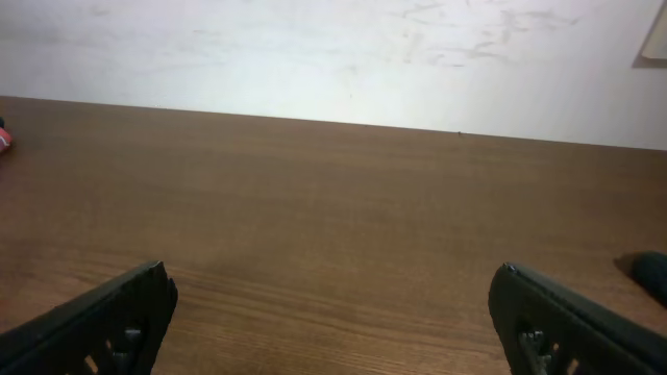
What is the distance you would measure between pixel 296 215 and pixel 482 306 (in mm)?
213

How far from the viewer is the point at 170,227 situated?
0.38 m

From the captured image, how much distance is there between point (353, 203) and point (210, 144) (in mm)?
272

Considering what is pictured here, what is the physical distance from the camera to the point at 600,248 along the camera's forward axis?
356 millimetres

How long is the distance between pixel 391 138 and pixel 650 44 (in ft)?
1.23

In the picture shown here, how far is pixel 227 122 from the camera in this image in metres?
0.62

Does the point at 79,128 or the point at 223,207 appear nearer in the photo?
the point at 223,207

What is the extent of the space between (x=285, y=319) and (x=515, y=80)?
492 millimetres

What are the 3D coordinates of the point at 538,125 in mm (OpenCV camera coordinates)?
(344, -101, 556)

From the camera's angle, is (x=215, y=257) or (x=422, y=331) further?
(x=215, y=257)

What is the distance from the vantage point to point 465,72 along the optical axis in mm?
532

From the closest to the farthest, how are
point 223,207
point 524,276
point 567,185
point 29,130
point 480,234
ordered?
point 524,276 < point 480,234 < point 223,207 < point 567,185 < point 29,130

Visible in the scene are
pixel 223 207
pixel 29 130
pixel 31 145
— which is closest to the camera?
pixel 223 207

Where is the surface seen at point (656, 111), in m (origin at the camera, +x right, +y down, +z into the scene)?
(0.496, -0.113, 0.511)

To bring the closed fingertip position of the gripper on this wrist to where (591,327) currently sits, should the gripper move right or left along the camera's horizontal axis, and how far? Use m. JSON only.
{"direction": "right", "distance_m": 0.048}

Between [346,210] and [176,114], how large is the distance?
0.44 m

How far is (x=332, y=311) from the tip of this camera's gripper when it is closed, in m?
0.21

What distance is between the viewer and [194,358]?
0.830 ft

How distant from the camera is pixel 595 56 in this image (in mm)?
486

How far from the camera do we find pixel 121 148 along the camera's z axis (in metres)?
0.53

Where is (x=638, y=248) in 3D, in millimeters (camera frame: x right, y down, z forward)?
(328, 66, 357)

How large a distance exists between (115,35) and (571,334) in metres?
0.76

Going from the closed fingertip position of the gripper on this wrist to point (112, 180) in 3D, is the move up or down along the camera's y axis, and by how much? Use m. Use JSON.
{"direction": "up", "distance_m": 0.042}

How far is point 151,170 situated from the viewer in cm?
47.7

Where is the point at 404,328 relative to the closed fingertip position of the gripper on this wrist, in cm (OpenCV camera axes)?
(6.1, 8.2, 18.1)

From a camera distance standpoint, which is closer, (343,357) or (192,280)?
(343,357)

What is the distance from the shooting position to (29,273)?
0.32m
